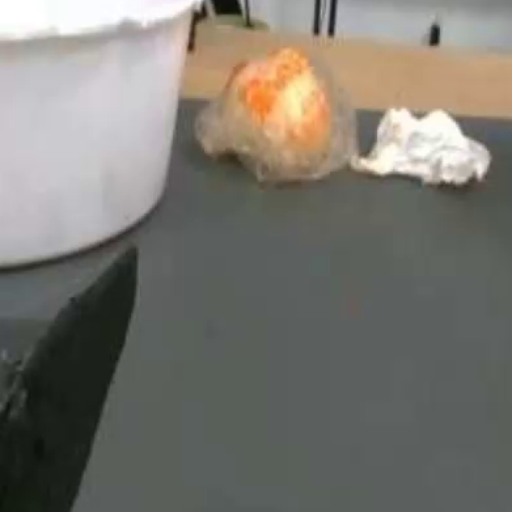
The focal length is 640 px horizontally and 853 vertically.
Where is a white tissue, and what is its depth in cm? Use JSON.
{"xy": [428, 147], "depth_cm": 45.3}
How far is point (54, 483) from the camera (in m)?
0.097
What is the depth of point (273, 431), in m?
0.246
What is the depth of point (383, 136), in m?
0.468
